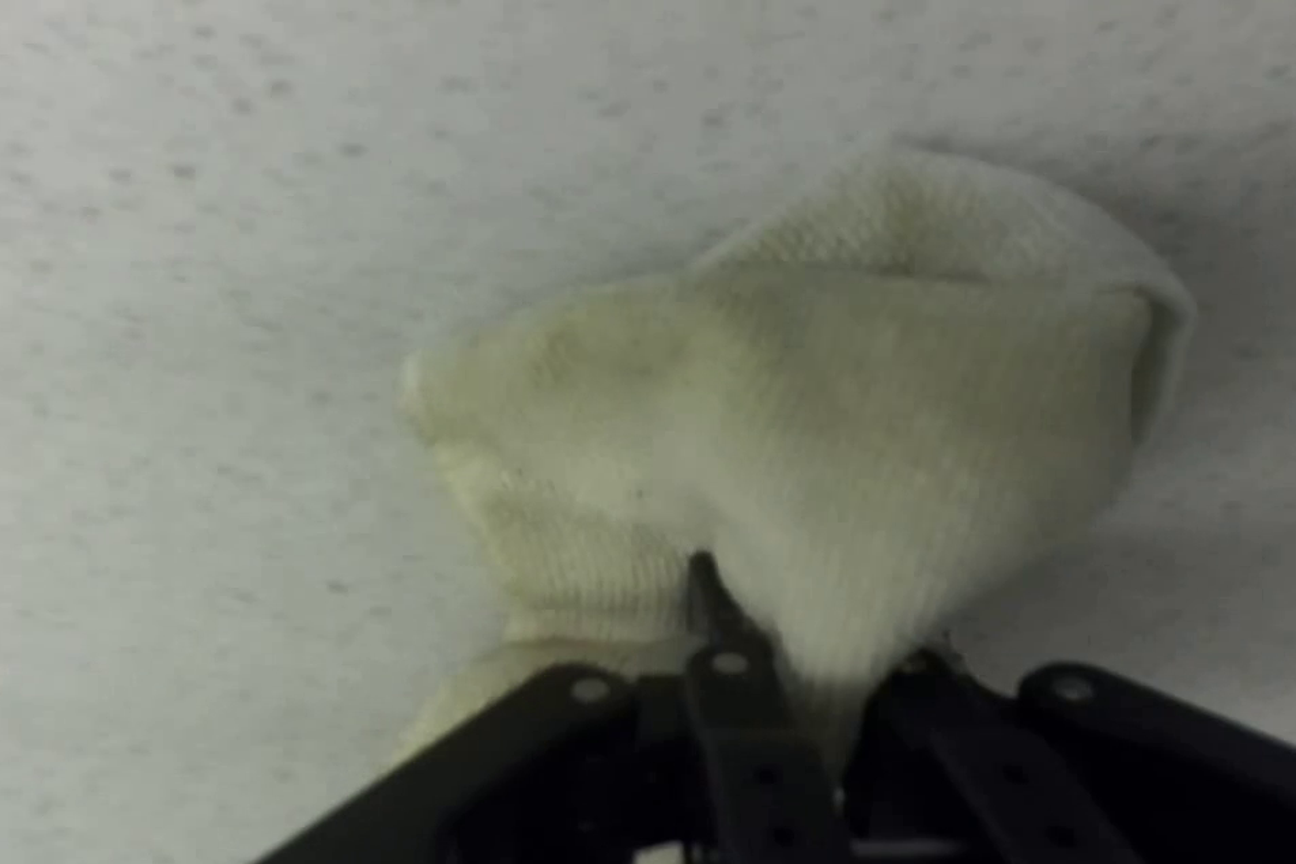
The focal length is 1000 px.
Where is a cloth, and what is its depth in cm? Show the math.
Position in the image: (846, 406)
Endpoints: (433, 456), (1132, 456)
Apparent size = 1132 - 433 = 699 px
Actual size ≈ 10.6 cm
Depth = focal length · actual size / apparent size = 1000 · 10.6 / 699 = 15.2 cm
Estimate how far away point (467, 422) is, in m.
0.16
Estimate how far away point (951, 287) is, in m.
0.15
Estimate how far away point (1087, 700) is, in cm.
11.7
